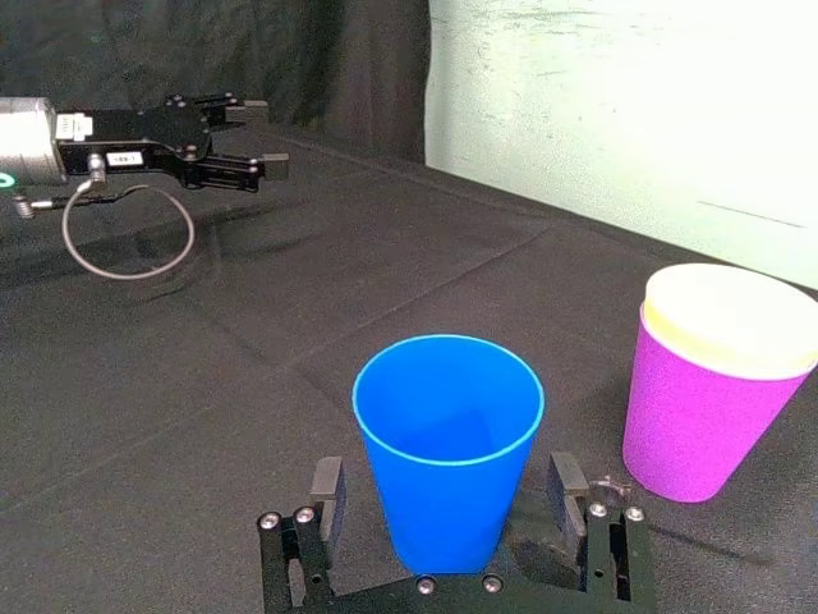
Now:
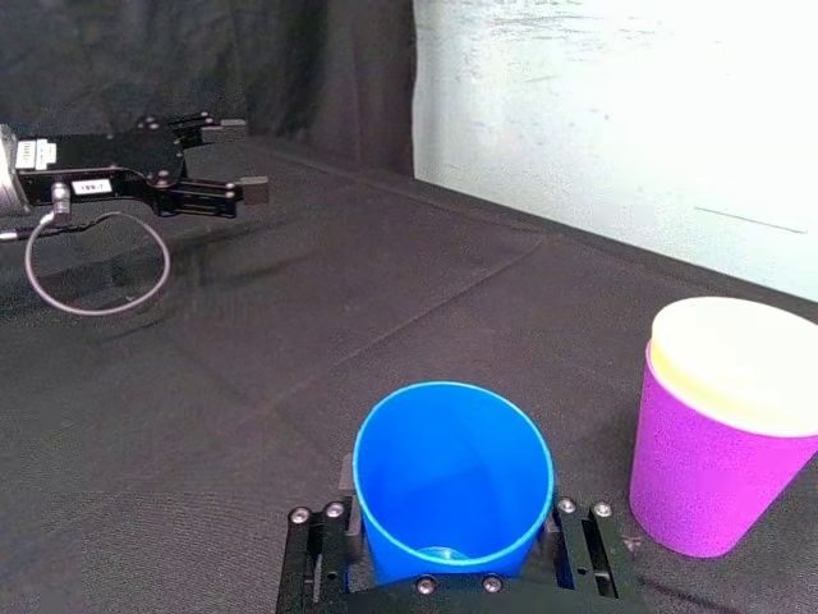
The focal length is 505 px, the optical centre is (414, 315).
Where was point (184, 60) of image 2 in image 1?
[204, 46]
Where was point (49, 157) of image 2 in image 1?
[86, 130]
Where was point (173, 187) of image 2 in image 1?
[200, 161]
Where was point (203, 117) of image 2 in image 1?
[228, 97]
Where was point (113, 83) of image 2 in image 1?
[135, 67]
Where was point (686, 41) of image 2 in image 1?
[695, 37]
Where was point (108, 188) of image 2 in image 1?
[139, 161]
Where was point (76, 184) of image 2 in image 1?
[110, 156]
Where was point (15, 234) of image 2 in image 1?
[51, 203]
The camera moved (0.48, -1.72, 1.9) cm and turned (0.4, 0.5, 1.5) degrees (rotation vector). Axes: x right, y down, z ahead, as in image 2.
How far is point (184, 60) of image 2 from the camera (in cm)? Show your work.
Match in image 1: (204, 46)
Lens distortion: small
Corrected for the turn = (204, 46) rotated by (-0.4, -0.5, -1.5) degrees = (193, 55)
Parallax in x = 193 − 184 = 9 px, too small to triangulate
Depth by eye ≈ 70.7 cm
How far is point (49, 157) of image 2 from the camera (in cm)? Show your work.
Match in image 1: (86, 130)
Lens distortion: small
Corrected for the turn = (86, 130) rotated by (-0.4, -0.5, -1.5) degrees = (76, 142)
Parallax in x = 76 − 49 = 27 px
Pixels from centre = 76 − 414 = -338 px
Depth = (focal length × move right − pixels from centre × move ahead) ÷ parallax = (505 × 0.48 − (-338) × 1.9) ÷ 27 = (242.4 − (-642.2)) ÷ 27 = 884.6 ÷ 27 = 32.8 cm
